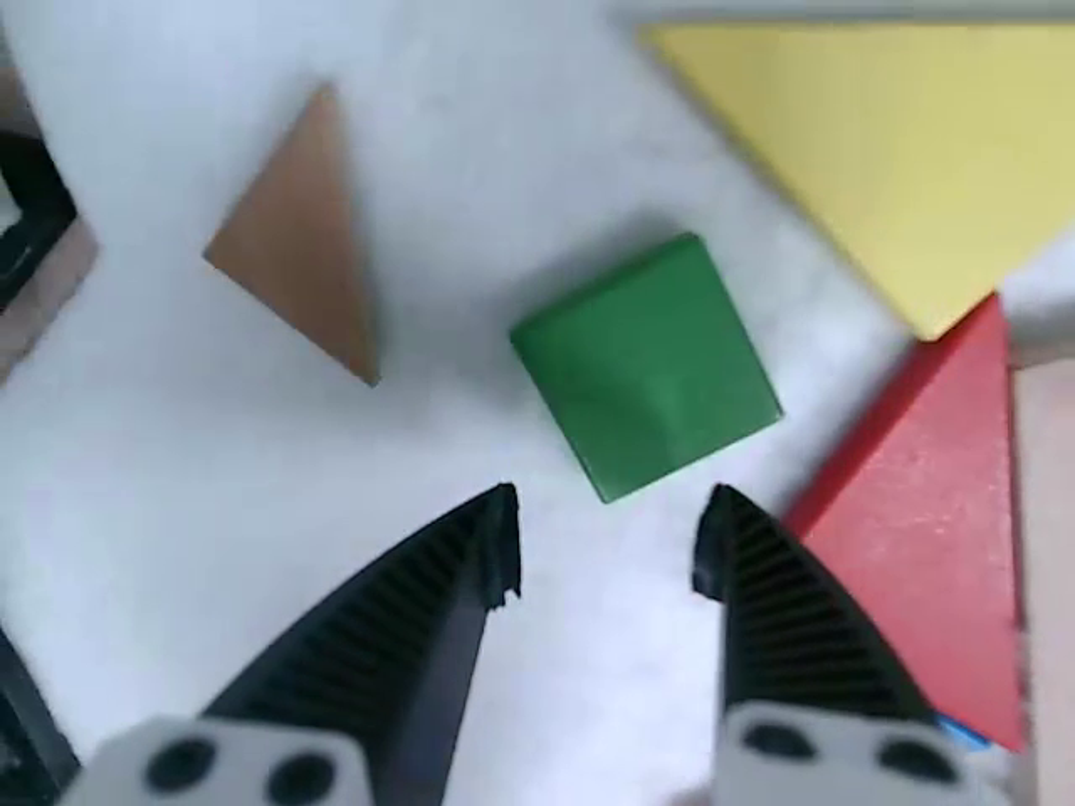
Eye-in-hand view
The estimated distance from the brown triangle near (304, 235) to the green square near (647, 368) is 2.3 inches.
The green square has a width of 1.4 inches.
